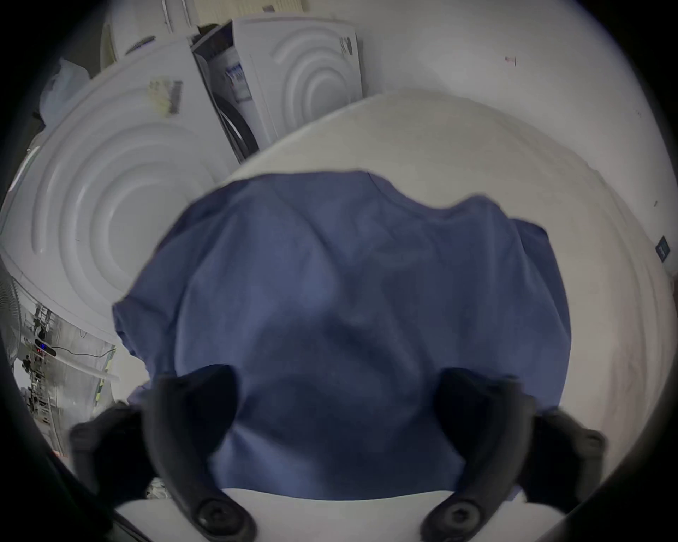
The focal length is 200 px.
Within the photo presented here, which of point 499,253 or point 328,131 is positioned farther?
point 328,131

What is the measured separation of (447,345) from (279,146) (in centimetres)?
36.1

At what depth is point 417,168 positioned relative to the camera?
213 millimetres

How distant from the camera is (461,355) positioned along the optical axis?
104 millimetres

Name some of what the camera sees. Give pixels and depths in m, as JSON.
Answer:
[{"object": "blue shirt", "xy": [348, 293], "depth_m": 0.133}]

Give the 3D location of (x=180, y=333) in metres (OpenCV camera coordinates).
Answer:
(-0.122, 0.047, 0.118)

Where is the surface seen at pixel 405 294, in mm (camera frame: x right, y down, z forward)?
(44, 15, 129)

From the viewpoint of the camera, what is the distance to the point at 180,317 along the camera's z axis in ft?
0.407

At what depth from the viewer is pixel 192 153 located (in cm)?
30.7

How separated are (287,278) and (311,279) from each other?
1.7 cm

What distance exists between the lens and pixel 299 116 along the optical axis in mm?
482

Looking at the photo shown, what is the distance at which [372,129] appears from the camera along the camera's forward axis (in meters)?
0.285

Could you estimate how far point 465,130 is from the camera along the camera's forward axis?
0.907ft

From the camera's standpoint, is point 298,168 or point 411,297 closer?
point 411,297

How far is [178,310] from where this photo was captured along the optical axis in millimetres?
131

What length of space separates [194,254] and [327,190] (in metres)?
0.139

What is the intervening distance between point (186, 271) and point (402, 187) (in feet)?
0.750

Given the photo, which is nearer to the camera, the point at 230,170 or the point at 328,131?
the point at 328,131
